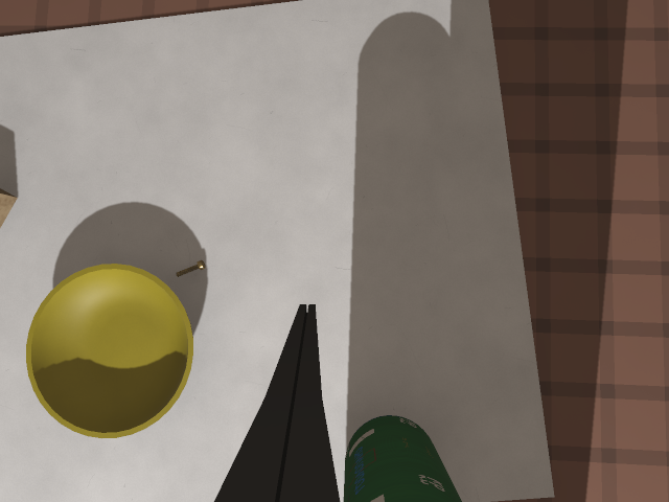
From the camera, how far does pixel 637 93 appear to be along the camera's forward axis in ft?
0.81

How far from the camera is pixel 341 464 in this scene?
0.24 meters

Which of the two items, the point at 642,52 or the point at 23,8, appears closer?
the point at 642,52

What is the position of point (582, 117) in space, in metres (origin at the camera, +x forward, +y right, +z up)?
(0.248, 0.154, 0.083)

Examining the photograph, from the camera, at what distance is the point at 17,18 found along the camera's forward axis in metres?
0.27

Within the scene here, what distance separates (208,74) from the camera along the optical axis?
0.26m

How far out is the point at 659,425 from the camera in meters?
0.23

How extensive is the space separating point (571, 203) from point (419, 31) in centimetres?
14.3

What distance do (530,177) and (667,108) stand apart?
9.4 centimetres

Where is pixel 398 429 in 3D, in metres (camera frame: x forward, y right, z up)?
(0.211, 0.034, -0.094)

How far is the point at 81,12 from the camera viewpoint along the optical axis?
269mm

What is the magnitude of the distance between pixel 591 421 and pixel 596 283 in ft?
0.27

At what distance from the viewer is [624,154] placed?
0.806 feet

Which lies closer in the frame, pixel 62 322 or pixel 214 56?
pixel 62 322

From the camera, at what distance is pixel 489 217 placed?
0.24 m

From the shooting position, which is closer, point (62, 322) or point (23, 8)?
point (62, 322)
